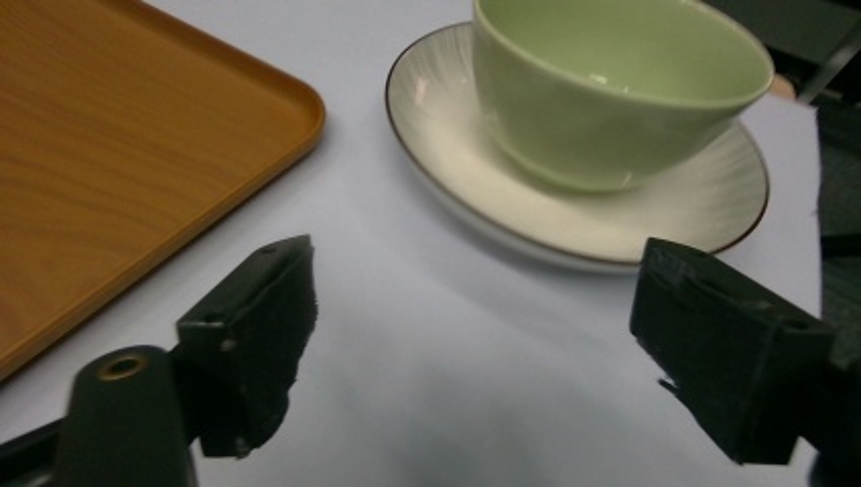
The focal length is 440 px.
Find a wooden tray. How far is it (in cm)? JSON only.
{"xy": [153, 124], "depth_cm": 21.2}
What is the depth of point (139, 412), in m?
0.052
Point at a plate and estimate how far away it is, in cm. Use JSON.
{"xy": [697, 207], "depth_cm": 20.7}
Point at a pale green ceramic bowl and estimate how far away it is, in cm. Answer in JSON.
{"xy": [563, 74], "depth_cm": 14.8}
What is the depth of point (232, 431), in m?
0.068
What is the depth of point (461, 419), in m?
0.147
